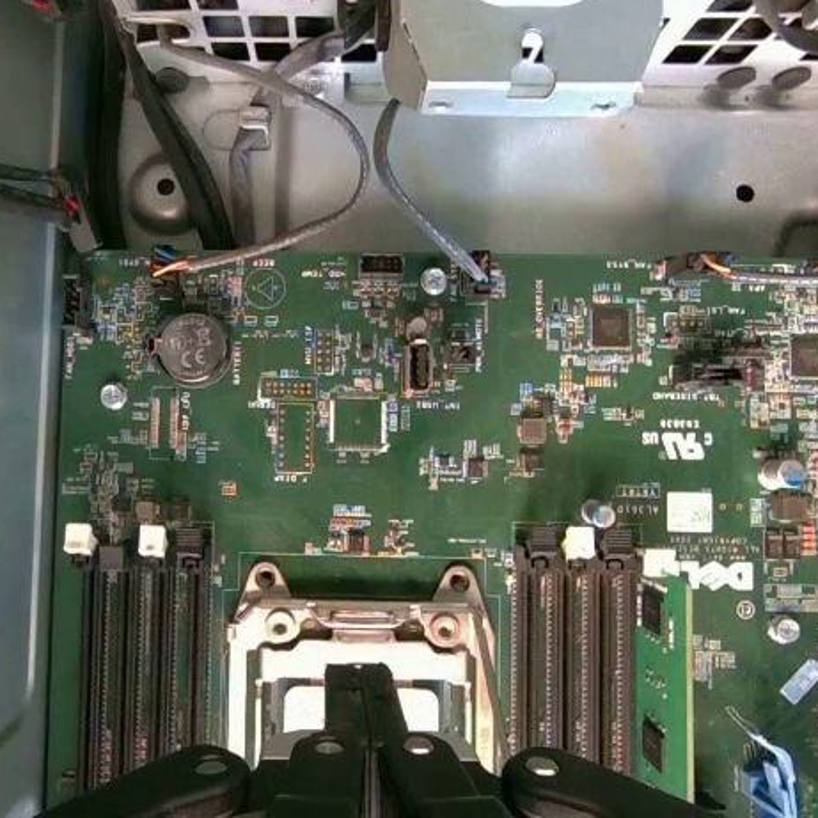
[request] Jaw opening for the coin battery?
[reply] 0.9 inches
[request] Depth reading at the green motherboard?
[reply] 8.1 inches
[request] Checking: how far is the coin battery from my camera right now?
[reply] 8.0 inches
